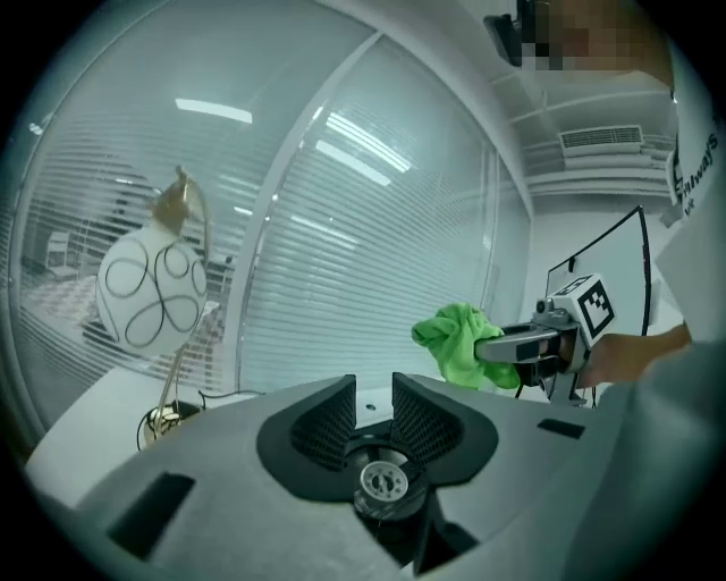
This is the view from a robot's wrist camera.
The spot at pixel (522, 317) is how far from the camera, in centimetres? 142.3 centimetres, roughly.
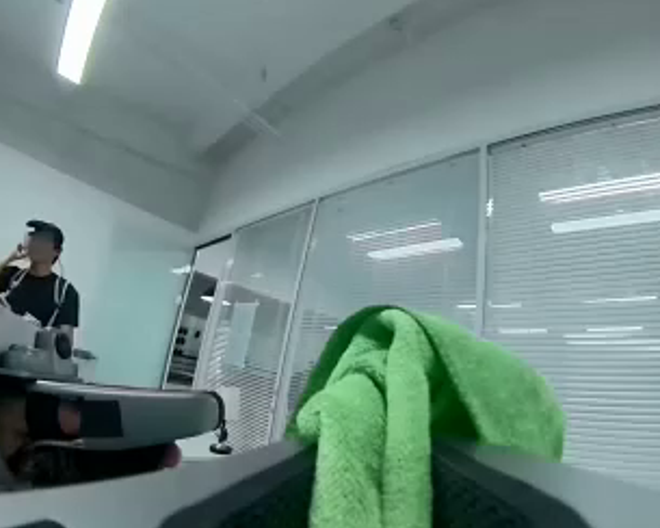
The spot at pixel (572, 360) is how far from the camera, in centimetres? 82.8 centimetres, roughly.
